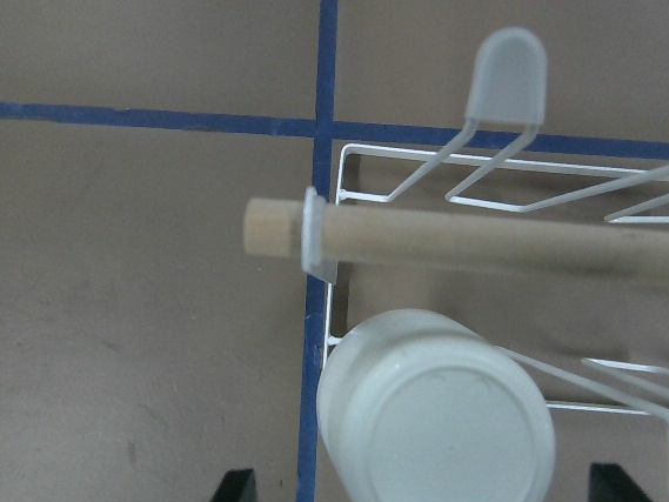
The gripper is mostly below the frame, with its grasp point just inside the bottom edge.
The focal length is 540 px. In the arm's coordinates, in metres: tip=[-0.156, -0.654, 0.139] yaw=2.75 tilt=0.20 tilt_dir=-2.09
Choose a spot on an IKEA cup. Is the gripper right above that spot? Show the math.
IKEA cup: pixel (442, 464)
Spot straight below the gripper: (419, 483)
Offset right in the picture ~ 0.004 m
Offset up in the picture ~ 0.010 m
Picture right, in the arm's axes = (cos(yaw), sin(yaw)) = (cos(2.75), sin(2.75)) = (-0.924, 0.382)
Picture up, in the arm's axes = (-sin(yaw), cos(yaw)) = (-0.382, -0.924)
Move = offset right * picture right + offset up * picture up = 0.004 * (-0.924, 0.382) + 0.010 * (-0.382, -0.924) = (-0.008, -0.008) m
Goal = tip + move = (-0.156, -0.654) + (-0.008, -0.008) = (-0.164, -0.662) m
Length of the move = sqrt((-0.008)**2 + (-0.008)**2) = 0.011 m
Lined up (within 0.02 m)? 0.011 < 0.02, so yes
